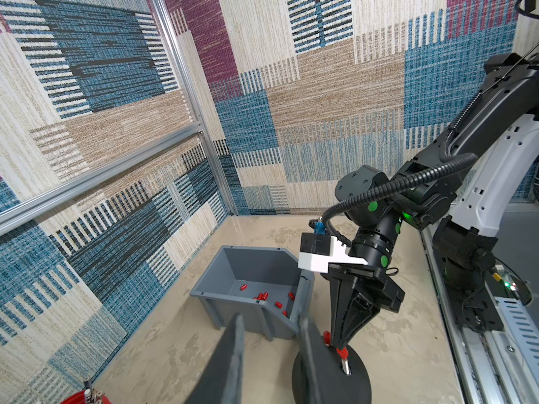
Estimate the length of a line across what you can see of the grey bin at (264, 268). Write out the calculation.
Actual size: about 26.1 cm
Edges: (200, 277), (310, 302)
Size in pixels = sqrt((310 - 200)^2 + (302 - 277)^2) = 113 px
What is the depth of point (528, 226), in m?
0.564
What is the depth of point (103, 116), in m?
0.580
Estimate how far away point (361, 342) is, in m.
0.444
